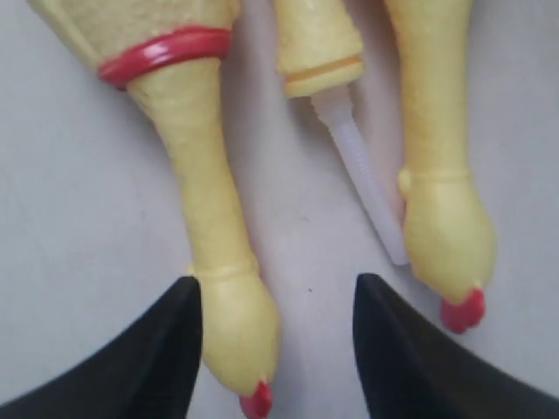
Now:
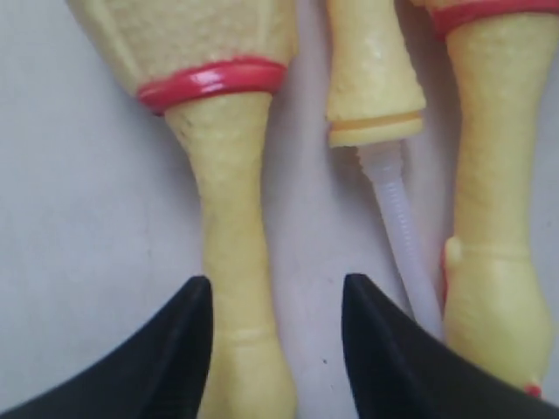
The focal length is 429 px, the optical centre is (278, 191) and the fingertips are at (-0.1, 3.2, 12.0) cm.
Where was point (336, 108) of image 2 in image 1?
[283, 62]
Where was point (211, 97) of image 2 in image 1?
[161, 68]
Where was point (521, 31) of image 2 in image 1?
out of view
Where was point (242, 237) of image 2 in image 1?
[211, 189]
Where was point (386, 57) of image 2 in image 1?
[318, 7]
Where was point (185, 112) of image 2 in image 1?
[140, 84]
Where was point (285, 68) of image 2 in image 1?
[228, 31]
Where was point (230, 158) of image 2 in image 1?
[187, 121]
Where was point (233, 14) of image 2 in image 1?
out of view
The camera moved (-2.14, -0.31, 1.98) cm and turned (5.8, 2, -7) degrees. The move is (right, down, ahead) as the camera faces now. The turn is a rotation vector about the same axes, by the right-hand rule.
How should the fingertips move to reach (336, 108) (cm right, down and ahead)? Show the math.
Same point in image 1: (283, 62)
Lens distortion: small
With the camera's turn undone = (283, 62) rotated by (-5.8, -2, 7) degrees = (281, 109)
Disparity in x = 281 - 336 = -55 px
Pixels from centre = 281 - 278 = 3 px
Depth = (focal length * move right - pixels from centre * move ahead) / disparity = (429 * (-2.14) - 3 * 1.98) / (-55) = (-918.06 - 5.94) / (-55) = -924 / (-55) = 16.8 cm
Right of the camera = (x - centre x) * depth / focal length = (336 - 278) * 16.8 / 429 = 2.3 cm
Down from the camera = (y - centre y) * depth / focal length = (108 - 191) * 16.8 / 429 = -3.3 cm
Offset = (right, down, depth) - fingertips = (2.3, -3.3, 16.8) - (-0.1, 3.2, 12.0) = (2.4, -6.5, 4.8) cm
If I closed now, would that point be between the fingertips? no
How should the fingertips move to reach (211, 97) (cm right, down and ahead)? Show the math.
Same point in image 1: (161, 68)
Lens distortion: small
With the camera's turn undone = (161, 68) rotated by (-5.8, -2, 7) degrees = (161, 99)
Disparity in x = 161 - 211 = -50 px
Pixels from centre = 161 - 278 = -117 px
Depth = (focal length * move right - pixels from centre * move ahead) / disparity = (429 * (-2.14) - (-117) * 1.98) / (-50) = (-918.06 - (-231.66)) / (-50) = -686.4 / (-50) = 13.7 cm
Right of the camera = (x - centre x) * depth / focal length = (211 - 278) * 13.7 / 429 = -2.1 cm
Down from the camera = (y - centre y) * depth / focal length = (97 - 191) * 13.7 / 429 = -3.0 cm
Offset = (right, down, depth) - fingertips = (-2.1, -3.0, 13.7) - (-0.1, 3.2, 12.0) = (-2.0, -6.2, 1.7) cm
If I closed now, would that point be between the fingertips? no
